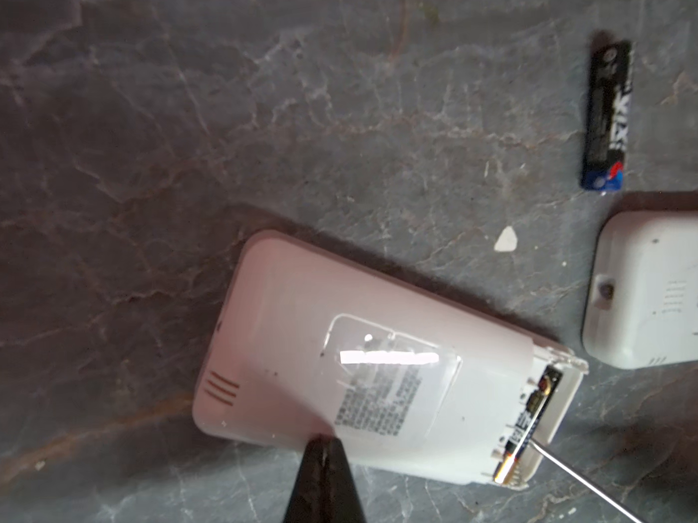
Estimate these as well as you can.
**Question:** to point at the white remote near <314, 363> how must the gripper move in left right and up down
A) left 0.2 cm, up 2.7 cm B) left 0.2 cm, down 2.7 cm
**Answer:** A

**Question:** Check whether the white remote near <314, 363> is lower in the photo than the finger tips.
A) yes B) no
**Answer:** B

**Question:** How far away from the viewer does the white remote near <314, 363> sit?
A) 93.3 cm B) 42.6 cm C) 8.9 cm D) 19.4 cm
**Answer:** C

